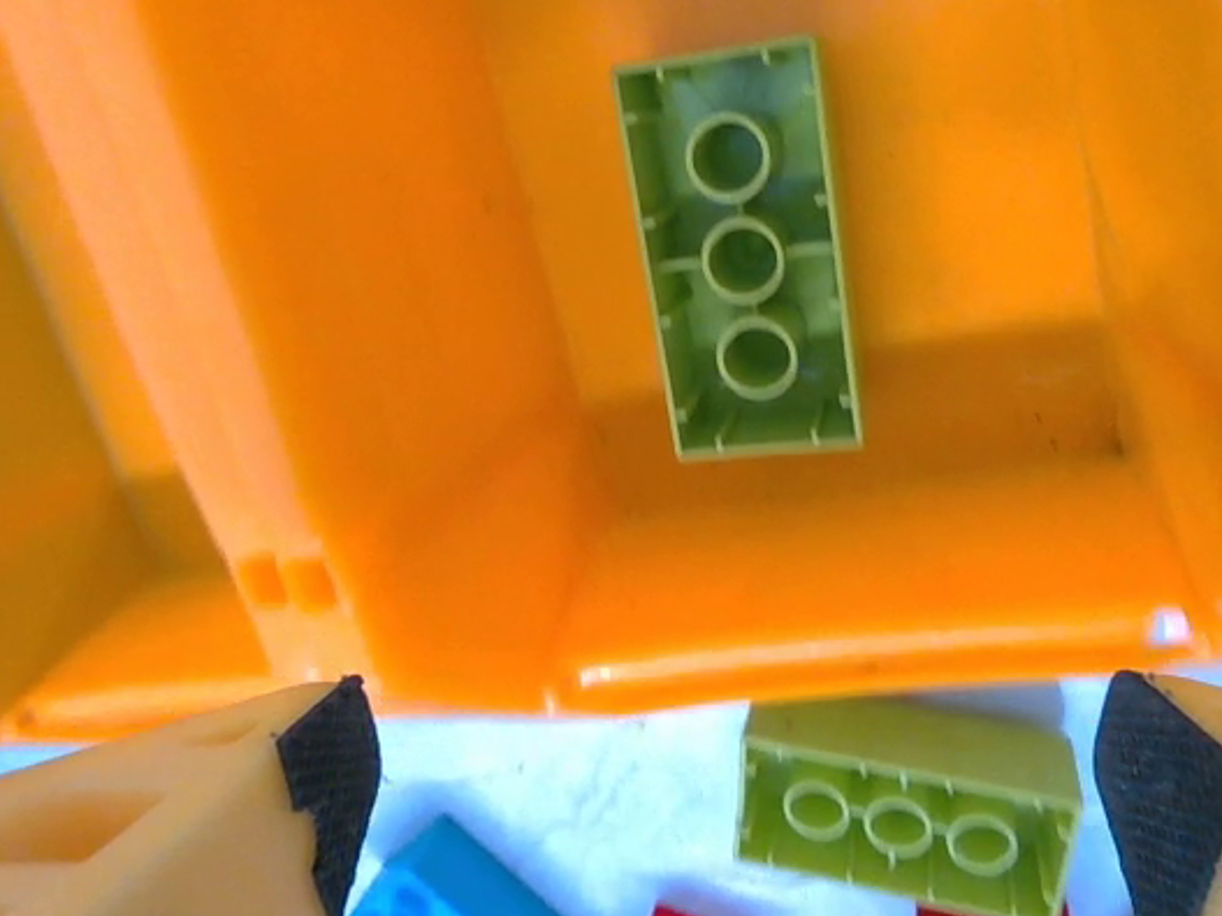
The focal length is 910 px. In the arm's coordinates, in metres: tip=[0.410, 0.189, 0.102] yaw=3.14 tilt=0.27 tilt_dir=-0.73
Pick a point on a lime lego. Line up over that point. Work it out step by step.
Lime lego: at (736, 246)
Going straight down, the gripper lands at: (821, 447)
Offset right in the picture ≈ -0.013 m
Offset up in the picture ≈ 0.040 m
Picture right, in the arm's axes = (cos(yaw), sin(yaw)) = (cos(3.14), sin(3.14)) = (-1.000, 0.002)
Picture up, in the arm's axes = (-sin(yaw), cos(yaw)) = (-0.002, -1.000)
Move = offset right × picture right + offset up × picture up = -0.013 × (-1.000, 0.002) + 0.040 × (-0.002, -1.000) = (0.013, -0.040) m
New position = tip + move = (0.410, 0.189) + (0.013, -0.040) = (0.423, 0.149) m
Distance to move = √(0.013² + (-0.040)²) = 0.042 m
Lined up before the move (within 0.02 m)? 0.042 ≥ 0.02, so no
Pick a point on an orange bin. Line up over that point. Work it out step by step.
Orange bin: at (291, 288)
Going straight down, the gripper lands at: (821, 447)
Offset right in the picture ≈ -0.055 m
Offset up in the picture ≈ 0.042 m
Picture right, in the arm's axes = (cos(yaw), sin(yaw)) = (cos(3.14), sin(3.14)) = (-1.000, 0.002)
Picture up, in the arm's axes = (-sin(yaw), cos(yaw)) = (-0.002, -1.000)
Move = offset right × picture right + offset up × picture up = -0.055 × (-1.000, 0.002) + 0.042 × (-0.002, -1.000) = (0.055, -0.042) m
New position = tip + move = (0.410, 0.189) + (0.055, -0.042) = (0.465, 0.147) m
Distance to move = √(0.055² + (-0.042)²) = 0.069 m
Lined up before the move (within 0.02 m)? 0.069 ≥ 0.02, so no
